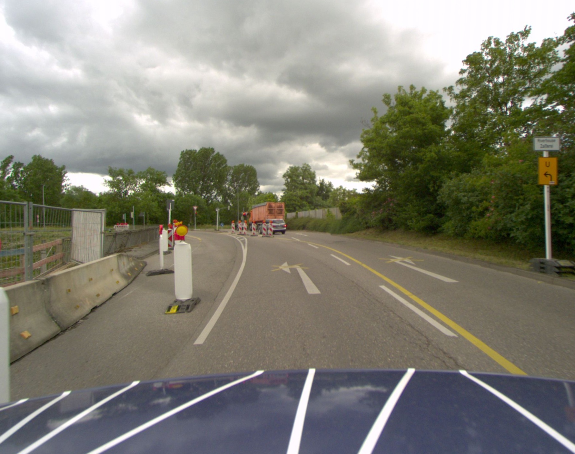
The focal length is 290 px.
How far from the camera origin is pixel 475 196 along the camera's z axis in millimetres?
10399

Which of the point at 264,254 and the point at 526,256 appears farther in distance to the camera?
the point at 264,254

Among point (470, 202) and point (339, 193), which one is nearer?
point (470, 202)

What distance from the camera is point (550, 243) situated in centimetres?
725

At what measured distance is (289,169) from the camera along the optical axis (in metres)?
66.7

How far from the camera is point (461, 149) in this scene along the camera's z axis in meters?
13.8

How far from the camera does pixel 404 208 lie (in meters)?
17.8

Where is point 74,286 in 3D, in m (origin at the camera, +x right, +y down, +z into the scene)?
(-3.79, 1.06, 5.67)

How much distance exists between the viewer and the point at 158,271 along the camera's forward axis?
11.0m

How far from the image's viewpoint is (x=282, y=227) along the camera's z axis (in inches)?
1163

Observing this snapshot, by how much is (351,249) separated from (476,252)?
19.8ft

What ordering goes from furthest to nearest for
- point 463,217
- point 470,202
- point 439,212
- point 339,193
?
point 339,193 > point 439,212 > point 463,217 > point 470,202

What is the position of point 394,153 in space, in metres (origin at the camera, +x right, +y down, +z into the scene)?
(5.84, -3.96, 15.35)

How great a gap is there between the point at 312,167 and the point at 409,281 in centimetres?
5868

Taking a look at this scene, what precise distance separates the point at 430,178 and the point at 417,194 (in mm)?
1553

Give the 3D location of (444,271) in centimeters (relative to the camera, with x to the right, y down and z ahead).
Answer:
(463, 131, 822)

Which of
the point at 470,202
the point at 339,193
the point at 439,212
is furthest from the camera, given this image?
the point at 339,193

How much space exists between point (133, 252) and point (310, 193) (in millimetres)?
50975

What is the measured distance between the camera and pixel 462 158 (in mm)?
13631

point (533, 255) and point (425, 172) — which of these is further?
point (425, 172)

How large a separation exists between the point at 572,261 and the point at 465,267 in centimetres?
258

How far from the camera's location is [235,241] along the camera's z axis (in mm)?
22755

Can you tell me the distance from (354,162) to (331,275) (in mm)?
16477
